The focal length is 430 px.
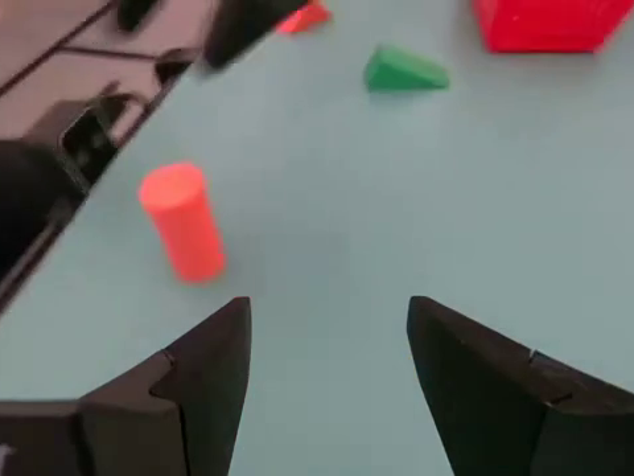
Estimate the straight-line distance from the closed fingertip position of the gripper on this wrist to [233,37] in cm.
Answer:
11.3

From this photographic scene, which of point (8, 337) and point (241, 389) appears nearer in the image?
point (241, 389)

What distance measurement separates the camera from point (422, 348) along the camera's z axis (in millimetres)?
98

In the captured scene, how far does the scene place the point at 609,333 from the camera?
209 millimetres

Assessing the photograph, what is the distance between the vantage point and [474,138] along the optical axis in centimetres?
29.9

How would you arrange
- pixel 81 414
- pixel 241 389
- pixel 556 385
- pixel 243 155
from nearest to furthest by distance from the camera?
1. pixel 81 414
2. pixel 556 385
3. pixel 241 389
4. pixel 243 155

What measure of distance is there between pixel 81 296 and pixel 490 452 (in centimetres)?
21.6

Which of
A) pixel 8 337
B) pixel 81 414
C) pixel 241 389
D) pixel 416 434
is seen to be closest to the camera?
pixel 81 414

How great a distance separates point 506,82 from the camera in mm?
339

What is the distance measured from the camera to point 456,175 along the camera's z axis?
277 mm

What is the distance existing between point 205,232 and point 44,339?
0.098 m

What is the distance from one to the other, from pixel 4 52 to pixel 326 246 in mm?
2621

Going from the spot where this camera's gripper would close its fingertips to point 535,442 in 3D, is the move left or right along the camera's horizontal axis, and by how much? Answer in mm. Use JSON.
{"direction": "right", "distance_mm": 27}

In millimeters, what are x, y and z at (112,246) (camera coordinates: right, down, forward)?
(-120, 5, 243)

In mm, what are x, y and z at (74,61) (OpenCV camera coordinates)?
(-1175, -855, 1994)

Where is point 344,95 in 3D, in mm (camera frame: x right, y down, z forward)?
(20, -110, 333)

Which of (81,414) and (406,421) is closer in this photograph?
(81,414)

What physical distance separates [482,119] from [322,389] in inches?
8.81

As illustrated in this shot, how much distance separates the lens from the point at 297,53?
0.373 metres

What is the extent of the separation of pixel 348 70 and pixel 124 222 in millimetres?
216

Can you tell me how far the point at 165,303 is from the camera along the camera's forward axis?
0.220 metres

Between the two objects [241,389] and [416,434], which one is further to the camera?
[416,434]

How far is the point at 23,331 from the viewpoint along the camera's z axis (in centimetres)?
20.9

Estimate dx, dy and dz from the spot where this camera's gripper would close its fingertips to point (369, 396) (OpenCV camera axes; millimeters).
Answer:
(19, 51, 81)

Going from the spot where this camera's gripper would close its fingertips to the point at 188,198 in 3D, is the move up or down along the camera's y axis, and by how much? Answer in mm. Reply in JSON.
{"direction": "up", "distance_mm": 37}

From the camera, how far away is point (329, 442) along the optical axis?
178mm

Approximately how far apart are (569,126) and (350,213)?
172mm
